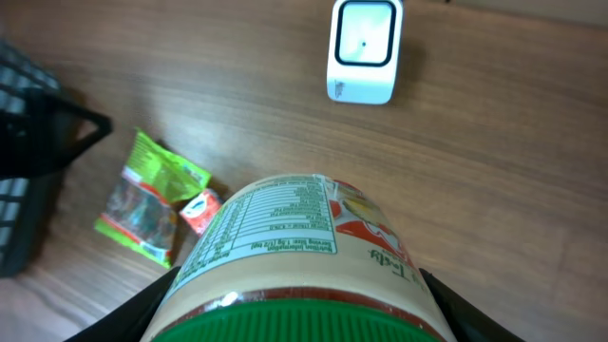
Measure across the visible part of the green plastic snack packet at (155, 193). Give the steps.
Actual span ≈ 14.9 cm
Edges: (131, 247), (174, 154)
Span in pixels = √((174 - 131)² + (247 - 154)²) = 102 px
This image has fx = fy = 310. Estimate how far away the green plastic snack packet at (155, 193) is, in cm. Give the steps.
Depth = focal length × actual span / span in pixels = 310 × 14.9 / 102 = 45.3 cm
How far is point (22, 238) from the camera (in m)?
0.465
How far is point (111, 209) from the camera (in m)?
0.452
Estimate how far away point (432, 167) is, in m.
0.421
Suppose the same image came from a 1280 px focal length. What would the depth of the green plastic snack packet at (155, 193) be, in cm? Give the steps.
Depth = focal length × actual span / span in pixels = 1280 × 14.9 / 102 = 187.0 cm
